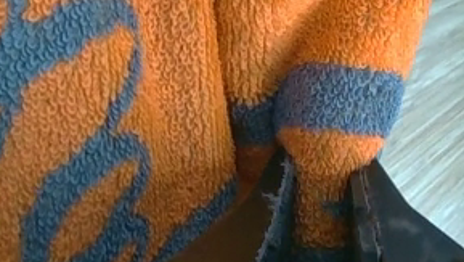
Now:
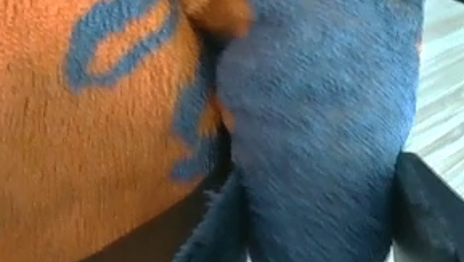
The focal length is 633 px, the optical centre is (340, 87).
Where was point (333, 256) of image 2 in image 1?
moved
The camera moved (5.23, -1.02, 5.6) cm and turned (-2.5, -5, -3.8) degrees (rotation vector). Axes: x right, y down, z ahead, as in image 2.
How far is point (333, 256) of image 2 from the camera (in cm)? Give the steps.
In image 1: it moved, so can't triangulate
Depth by eye: about 12.6 cm
